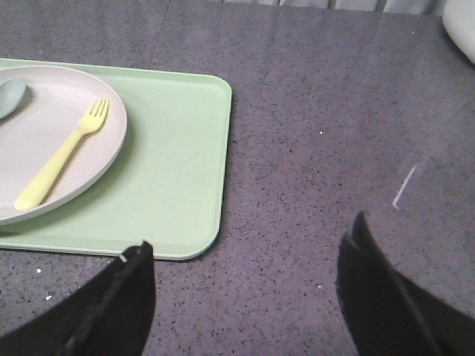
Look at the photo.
Query: Suppose the picture is rotated 270 degrees clockwise. Is the spoon at (13,88) then in the bottom or top half?
Result: bottom
Query: If the left and right halves of the photo were swapped, would the part of the tray at (159,196) end up in the right half?
Result: yes
Query: Suppose a toy car drives from the tray at (159,196) straight to the photo's left side. Does it have to cross the middle of the photo?
Result: no
Query: To put the spoon at (13,88) at the image centre by sliding the object itself, should it move right or left?
Result: right
